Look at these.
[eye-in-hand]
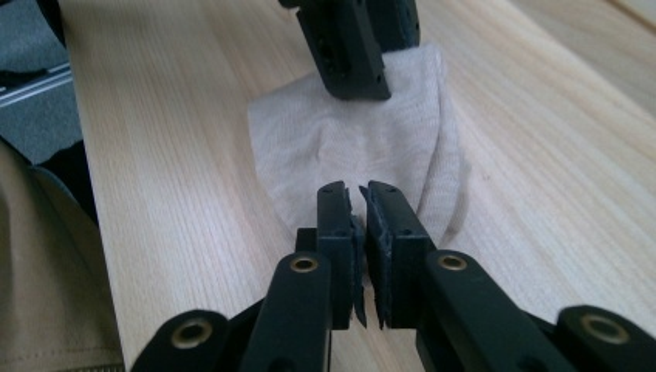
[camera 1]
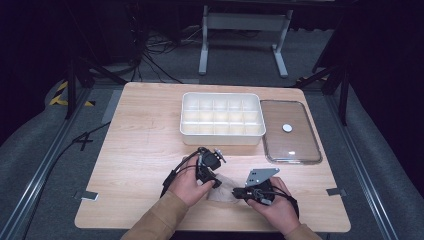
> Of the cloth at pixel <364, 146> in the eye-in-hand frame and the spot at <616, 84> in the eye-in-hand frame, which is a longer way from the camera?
That would be the spot at <616, 84> in the eye-in-hand frame.
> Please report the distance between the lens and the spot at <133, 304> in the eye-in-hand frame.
Depth: 13.2 centimetres.
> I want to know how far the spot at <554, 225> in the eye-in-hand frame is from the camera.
It's about 13.2 centimetres away.
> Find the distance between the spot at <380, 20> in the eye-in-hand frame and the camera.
Estimated at 13.7 centimetres.
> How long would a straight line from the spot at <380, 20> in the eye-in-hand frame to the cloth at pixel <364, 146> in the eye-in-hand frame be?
5.6 centimetres
